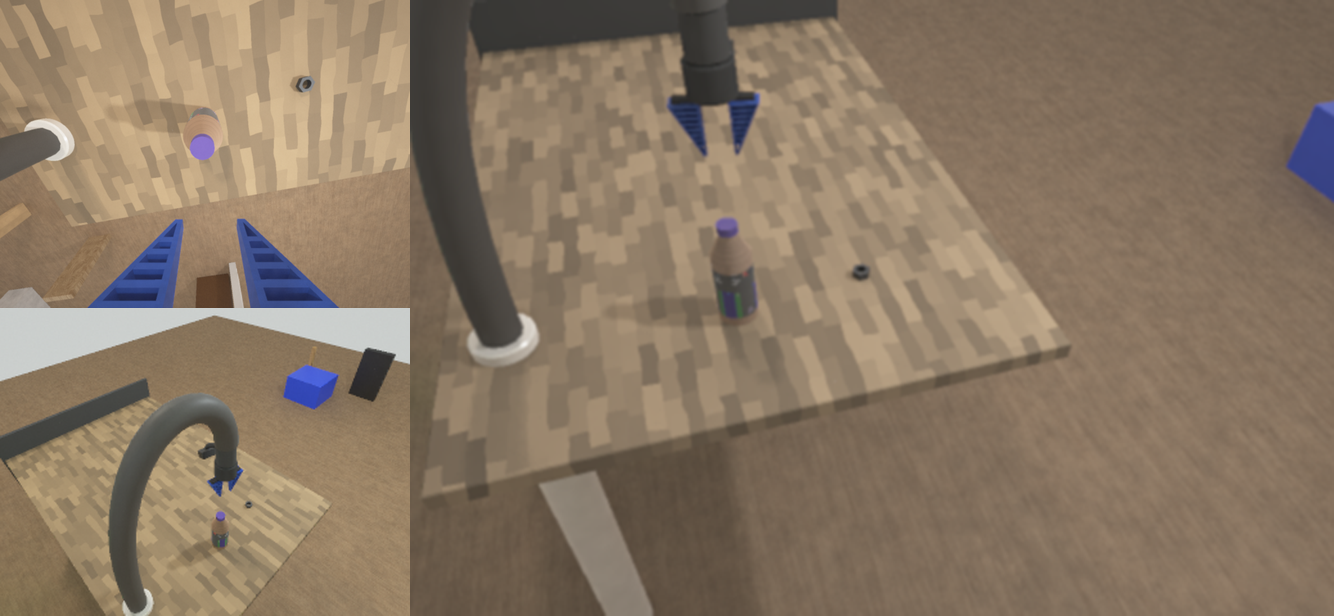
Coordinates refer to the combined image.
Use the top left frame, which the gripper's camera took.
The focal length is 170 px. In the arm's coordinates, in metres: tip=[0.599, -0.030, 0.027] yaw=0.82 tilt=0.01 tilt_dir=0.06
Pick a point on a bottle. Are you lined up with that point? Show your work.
Bottle: pixel (203, 126)
Going straight down, the gripper lands at: (208, 155)
Offset right in the picture: about -0.006 m
Offset up in the picture: about 0.027 m
Picture right, in the arm's axes = (cos(yaw), sin(yaw)) = (cos(0.82), sin(0.82)) = (0.682, 0.731)
Picture up, in the arm's axes = (-sin(yaw), cos(yaw)) = (-0.731, 0.682)
Move = offset right * picture right + offset up * picture up = -0.006 * (0.682, 0.731) + 0.027 * (-0.731, 0.682) = (-0.024, 0.014) m
New position = tip + move = (0.599, -0.030) + (-0.024, 0.014) = (0.575, -0.016) m
Distance to move = sqrt((-0.024)^2 + 0.014^2) = 0.028 m
Lined up (within 0.02 m)? 0.028 >= 0.02, so no
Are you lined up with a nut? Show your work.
Nut: pixel (308, 86)
Going straight down, the gripper lands at: (208, 155)
Offset right in the picture: about 0.194 m
Offset up in the picture: about 0.072 m
Picture right, in the arm's axes = (cos(yaw), sin(yaw)) = (cos(0.82), sin(0.82)) = (0.682, 0.731)
Picture up, in the arm's axes = (-sin(yaw), cos(yaw)) = (-0.731, 0.682)
Move = offset right * picture right + offset up * picture up = 0.194 * (0.682, 0.731) + 0.072 * (-0.731, 0.682) = (0.080, 0.191) m
New position = tip + move = (0.599, -0.030) + (0.080, 0.191) = (0.679, 0.161) m
Distance to move = sqrt(0.080^2 + 0.191^2) = 0.207 m
Lined up (within 0.02 m)? 0.207 >= 0.02, so no
